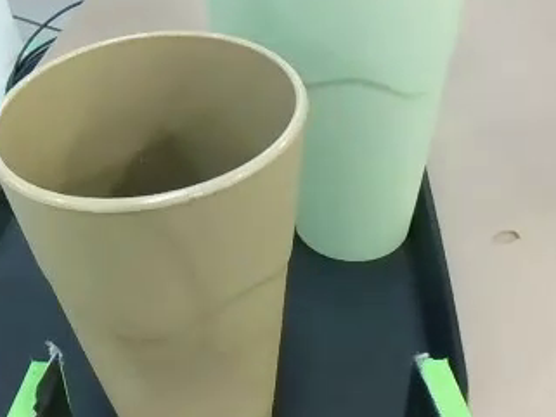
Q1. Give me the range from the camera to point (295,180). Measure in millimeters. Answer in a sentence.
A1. The distance between the lens and point (295,180) is 163 mm.

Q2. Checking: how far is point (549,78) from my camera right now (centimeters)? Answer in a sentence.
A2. Relative to the camera, point (549,78) sits at a depth of 48.9 cm.

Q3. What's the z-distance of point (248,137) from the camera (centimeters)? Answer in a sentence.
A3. Seen from the camera, point (248,137) lies at a depth of 20.2 cm.

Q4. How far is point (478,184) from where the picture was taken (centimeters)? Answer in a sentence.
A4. The estimated depth of point (478,184) from the camera is 38.5 cm.

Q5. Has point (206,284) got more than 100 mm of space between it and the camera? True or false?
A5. True.

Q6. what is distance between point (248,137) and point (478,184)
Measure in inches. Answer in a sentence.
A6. Measured in 3D, the distance from point (248,137) to point (478,184) is 9.0 in.

